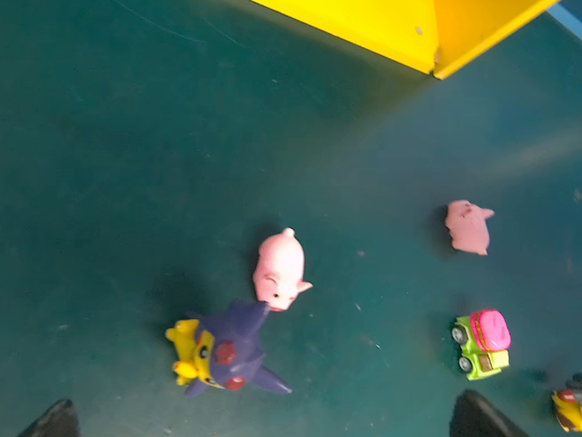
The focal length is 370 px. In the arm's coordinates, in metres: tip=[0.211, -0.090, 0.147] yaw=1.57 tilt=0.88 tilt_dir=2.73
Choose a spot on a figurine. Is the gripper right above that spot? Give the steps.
Figurine: at (216, 343)
Going straight down, the gripper lands at: (151, 370)
Gap right in the picture ~ 0.020 m
Gap up in the picture ~ 0.014 m
Picture right, in the arm's axes = (cos(yaw), sin(yaw)) = (cos(1.57), sin(1.57)) = (0.001, 1.000)
Picture up, in the arm's axes = (-sin(yaw), cos(yaw)) = (-1.000, 0.001)
Move = gap right * picture right + gap up * picture up = 0.020 * (0.001, 1.000) + 0.014 * (-1.000, 0.001) = (-0.014, 0.020) m
New position = tip + move = (0.211, -0.090) + (-0.014, 0.020) = (0.197, -0.070) m
Length of the move = sqrt((-0.014)**2 + 0.020**2) = 0.024 m
Lined up (within 0.02 m)? 0.024 >= 0.02, so no
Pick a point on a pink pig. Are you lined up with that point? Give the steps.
Pink pig: at (279, 271)
Going straight down, the gripper lands at: (151, 370)
Gap right in the picture ~ 0.069 m
Gap up in the picture ~ 0.051 m
Picture right, in the arm's axes = (cos(yaw), sin(yaw)) = (cos(1.57), sin(1.57)) = (0.001, 1.000)
Picture up, in the arm's axes = (-sin(yaw), cos(yaw)) = (-1.000, 0.001)
Move = gap right * picture right + gap up * picture up = 0.069 * (0.001, 1.000) + 0.051 * (-1.000, 0.001) = (-0.051, 0.069) m
New position = tip + move = (0.211, -0.090) + (-0.051, 0.069) = (0.160, -0.021) m
Length of the move = sqrt((-0.051)**2 + 0.069**2) = 0.086 m
Lined up (within 0.02 m)? 0.086 >= 0.02, so no
